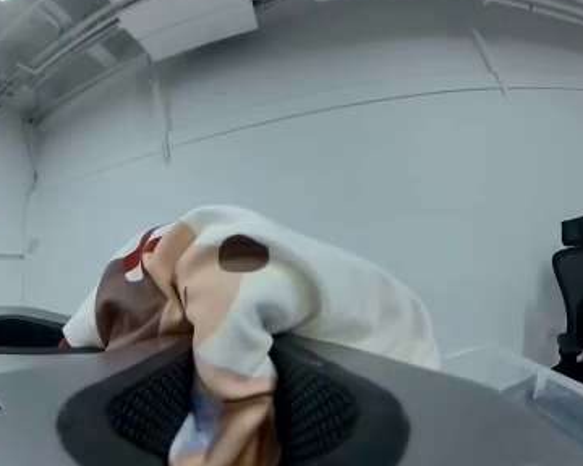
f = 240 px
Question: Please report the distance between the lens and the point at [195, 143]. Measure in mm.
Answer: 1564 mm

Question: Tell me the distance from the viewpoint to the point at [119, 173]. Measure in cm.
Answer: 159 cm

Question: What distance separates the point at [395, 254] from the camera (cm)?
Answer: 143 cm

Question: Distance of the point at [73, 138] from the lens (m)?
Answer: 1.65 m

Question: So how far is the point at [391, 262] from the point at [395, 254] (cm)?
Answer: 5 cm

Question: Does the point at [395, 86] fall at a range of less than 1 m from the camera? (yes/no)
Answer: no

